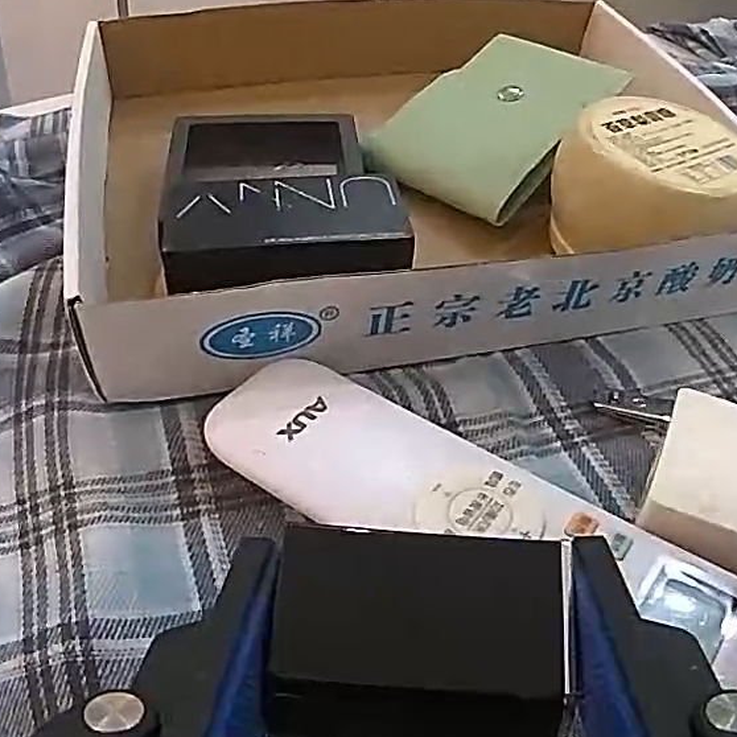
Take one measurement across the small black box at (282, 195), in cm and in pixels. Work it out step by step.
Actual span ≈ 6.7 cm
Edges: (161, 206), (396, 185)
Span in the image = √((396 − 161)² + (206 − 185)²) = 236 px
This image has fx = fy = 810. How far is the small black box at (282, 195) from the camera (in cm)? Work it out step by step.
Distance = focal length × actual span ÷ span in the image = 810 × 6.7 ÷ 236 = 23.0 cm
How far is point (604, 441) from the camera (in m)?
0.220
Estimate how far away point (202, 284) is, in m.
0.210
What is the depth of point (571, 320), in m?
0.241
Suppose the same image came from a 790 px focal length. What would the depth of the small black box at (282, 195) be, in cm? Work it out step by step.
Distance = focal length × actual span ÷ span in the image = 790 × 6.7 ÷ 236 = 22.4 cm
